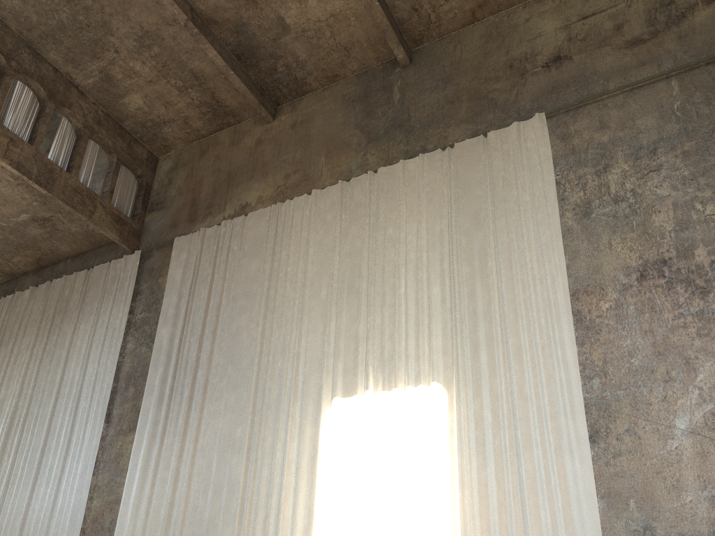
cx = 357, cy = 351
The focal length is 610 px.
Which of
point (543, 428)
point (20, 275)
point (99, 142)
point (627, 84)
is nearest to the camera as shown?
point (543, 428)

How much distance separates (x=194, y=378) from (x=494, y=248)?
564 cm

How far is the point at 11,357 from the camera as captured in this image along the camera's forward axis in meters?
14.2

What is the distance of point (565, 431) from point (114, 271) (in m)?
10.3

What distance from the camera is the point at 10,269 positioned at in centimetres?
1552

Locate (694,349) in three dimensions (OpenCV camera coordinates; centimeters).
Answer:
(399, -2, 726)

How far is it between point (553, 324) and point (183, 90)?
949 cm

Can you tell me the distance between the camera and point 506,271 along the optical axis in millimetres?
8738

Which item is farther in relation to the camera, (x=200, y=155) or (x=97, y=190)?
(x=97, y=190)

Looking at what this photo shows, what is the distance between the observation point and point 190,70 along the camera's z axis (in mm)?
12533

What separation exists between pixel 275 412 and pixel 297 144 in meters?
5.84

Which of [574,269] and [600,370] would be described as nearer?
[600,370]

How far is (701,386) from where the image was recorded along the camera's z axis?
706 centimetres

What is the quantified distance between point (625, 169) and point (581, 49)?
2.63 meters

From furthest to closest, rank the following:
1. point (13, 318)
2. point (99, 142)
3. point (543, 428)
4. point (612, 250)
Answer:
point (13, 318) → point (99, 142) → point (612, 250) → point (543, 428)

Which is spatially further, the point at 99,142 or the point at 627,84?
the point at 99,142

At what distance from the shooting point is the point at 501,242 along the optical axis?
354 inches

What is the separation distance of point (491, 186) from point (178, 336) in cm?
624

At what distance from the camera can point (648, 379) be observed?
738 cm

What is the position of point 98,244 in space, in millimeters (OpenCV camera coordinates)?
(-6075, -2498, 14410)

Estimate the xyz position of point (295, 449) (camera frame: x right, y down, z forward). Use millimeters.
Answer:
(-951, 1494, 9334)

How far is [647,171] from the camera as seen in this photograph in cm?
848

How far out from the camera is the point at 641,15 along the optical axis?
9600mm
